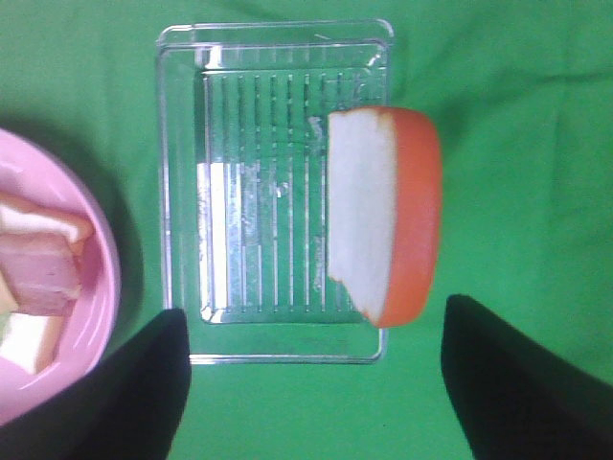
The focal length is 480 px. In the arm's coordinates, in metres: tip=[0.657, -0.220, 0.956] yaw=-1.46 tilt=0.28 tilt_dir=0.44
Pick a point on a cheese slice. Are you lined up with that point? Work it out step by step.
Cheese slice: pixel (31, 339)
Spot straight below the gripper: (327, 231)
Gap right in the image ≈ -0.195 m
Gap up in the image ≈ -0.075 m
Image right, in the arm's axes = (cos(yaw), sin(yaw)) = (cos(-1.46), sin(-1.46)) = (0.111, -0.994)
Image up, in the arm's axes = (-sin(yaw), cos(yaw)) = (0.994, 0.111)
Move = gap right × image right + gap up × image up = -0.195 × (0.111, -0.994) + (-0.075) × (0.994, 0.111) = (-0.096, 0.186) m
Target = tip + move = (0.657, -0.220) + (-0.096, 0.186) = (0.561, -0.034) m
Length of the move = √((-0.096)² + 0.186²) = 0.209 m
Lined up (within 0.02 m)? 0.209 ≥ 0.02, so no
